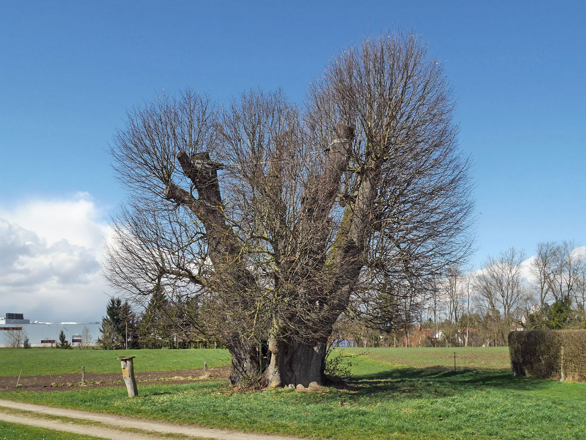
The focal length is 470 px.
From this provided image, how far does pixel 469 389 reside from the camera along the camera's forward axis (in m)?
15.8

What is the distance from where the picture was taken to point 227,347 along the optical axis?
56.5 feet

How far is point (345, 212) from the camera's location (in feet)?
54.1

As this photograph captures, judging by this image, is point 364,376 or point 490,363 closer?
point 364,376

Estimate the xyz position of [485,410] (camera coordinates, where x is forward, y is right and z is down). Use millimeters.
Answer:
(11844, 4883, 4825)

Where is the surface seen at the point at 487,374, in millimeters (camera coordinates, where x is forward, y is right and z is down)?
(25609, 10681, 8486)

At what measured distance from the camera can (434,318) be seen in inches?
2344

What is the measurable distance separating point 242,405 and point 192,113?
1071 cm

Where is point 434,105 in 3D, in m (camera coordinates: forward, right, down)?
(16.97, 5.13, -4.17)

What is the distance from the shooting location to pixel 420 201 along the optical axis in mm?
16234

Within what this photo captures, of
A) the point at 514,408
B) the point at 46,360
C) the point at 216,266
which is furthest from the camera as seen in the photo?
the point at 46,360

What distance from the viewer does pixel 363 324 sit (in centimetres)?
1560

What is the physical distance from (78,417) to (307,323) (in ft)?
21.9

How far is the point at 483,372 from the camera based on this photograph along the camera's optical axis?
87.3 ft

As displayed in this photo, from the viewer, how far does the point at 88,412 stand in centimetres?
1330

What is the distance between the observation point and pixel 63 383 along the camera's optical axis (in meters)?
23.1

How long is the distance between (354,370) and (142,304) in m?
18.5

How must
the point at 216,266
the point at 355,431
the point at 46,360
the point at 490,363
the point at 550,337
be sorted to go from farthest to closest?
the point at 46,360
the point at 490,363
the point at 550,337
the point at 216,266
the point at 355,431

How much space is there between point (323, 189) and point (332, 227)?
1.24m

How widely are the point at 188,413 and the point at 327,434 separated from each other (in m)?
4.23

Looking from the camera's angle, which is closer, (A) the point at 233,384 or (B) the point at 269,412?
(B) the point at 269,412

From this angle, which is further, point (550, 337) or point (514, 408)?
point (550, 337)

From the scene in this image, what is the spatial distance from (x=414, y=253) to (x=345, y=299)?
3.36 meters
